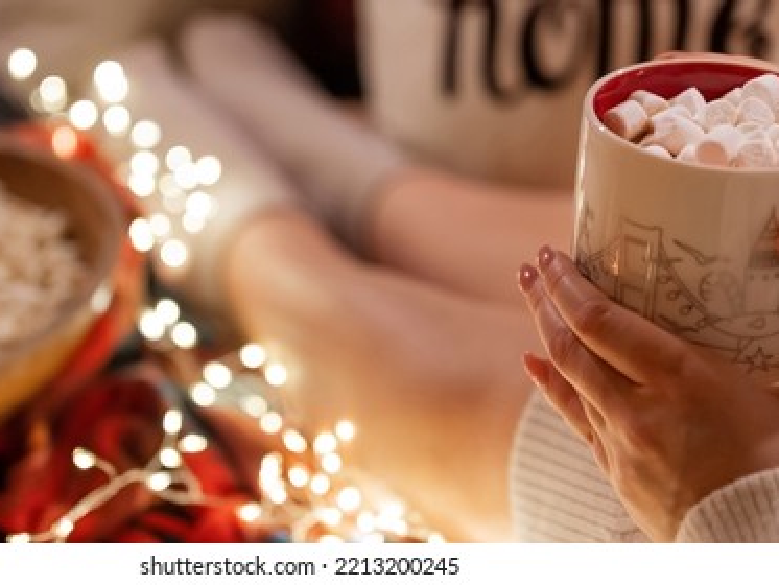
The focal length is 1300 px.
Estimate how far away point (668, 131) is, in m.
0.47
